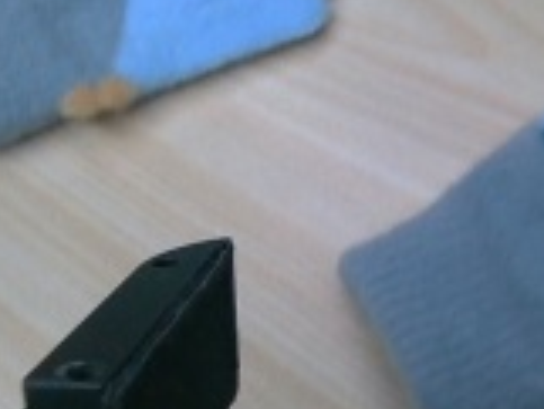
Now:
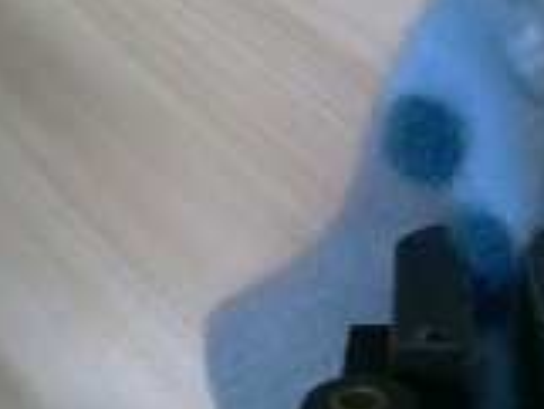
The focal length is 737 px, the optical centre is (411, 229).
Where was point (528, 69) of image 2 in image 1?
moved
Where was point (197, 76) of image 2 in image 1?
out of view
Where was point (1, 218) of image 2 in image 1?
out of view
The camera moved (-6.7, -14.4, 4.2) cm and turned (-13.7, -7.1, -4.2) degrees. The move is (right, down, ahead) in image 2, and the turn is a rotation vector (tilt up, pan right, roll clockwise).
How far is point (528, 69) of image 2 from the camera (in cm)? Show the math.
Same point in image 1: it moved, so can't triangulate
Estimated depth ≈ 9.1 cm
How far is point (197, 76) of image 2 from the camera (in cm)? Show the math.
Same point in image 1: out of view, so can't triangulate
Estimated depth ≈ 19.6 cm
